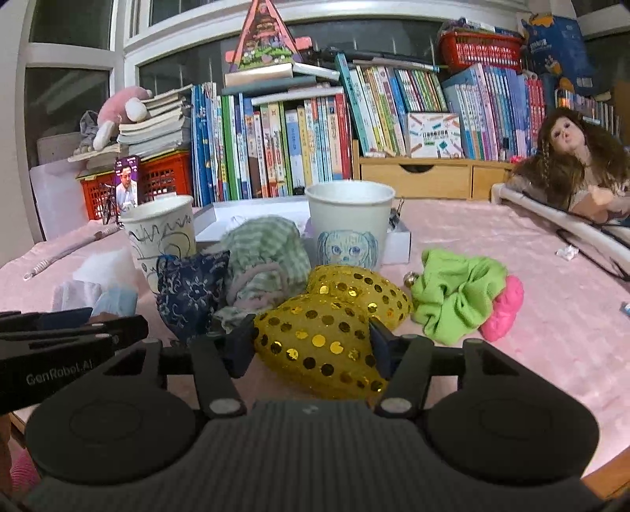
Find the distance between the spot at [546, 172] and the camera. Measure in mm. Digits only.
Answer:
350
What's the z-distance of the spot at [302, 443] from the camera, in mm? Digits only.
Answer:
45
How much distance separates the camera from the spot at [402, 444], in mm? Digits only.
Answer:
44
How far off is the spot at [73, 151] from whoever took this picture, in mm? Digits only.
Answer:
594
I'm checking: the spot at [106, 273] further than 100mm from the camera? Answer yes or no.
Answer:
Yes
